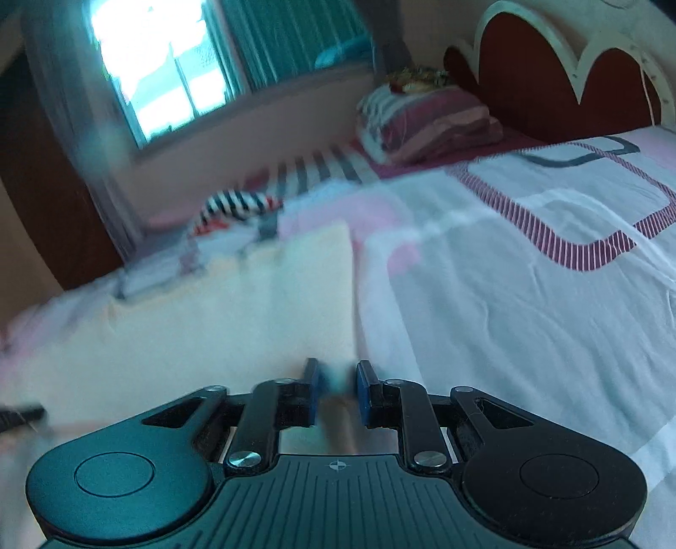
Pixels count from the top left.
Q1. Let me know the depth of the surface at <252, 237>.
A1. 0.332 m

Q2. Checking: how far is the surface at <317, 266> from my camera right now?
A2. 0.235 m

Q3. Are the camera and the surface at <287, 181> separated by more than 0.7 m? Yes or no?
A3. yes

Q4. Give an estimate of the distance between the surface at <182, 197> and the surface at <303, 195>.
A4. 1.059 m

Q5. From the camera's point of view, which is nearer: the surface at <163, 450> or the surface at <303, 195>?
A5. the surface at <163, 450>

